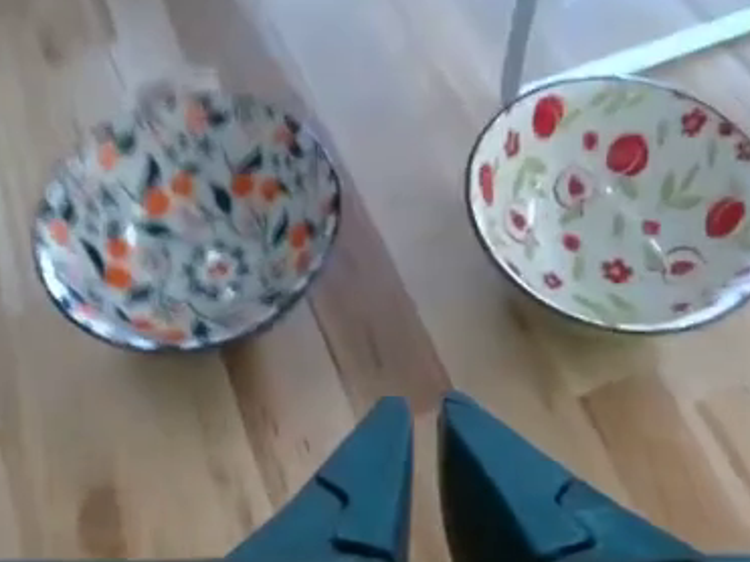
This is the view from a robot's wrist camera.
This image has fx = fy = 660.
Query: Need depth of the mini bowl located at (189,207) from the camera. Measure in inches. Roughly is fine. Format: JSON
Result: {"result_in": 12}
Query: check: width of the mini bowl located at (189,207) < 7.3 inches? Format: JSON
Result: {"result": true}
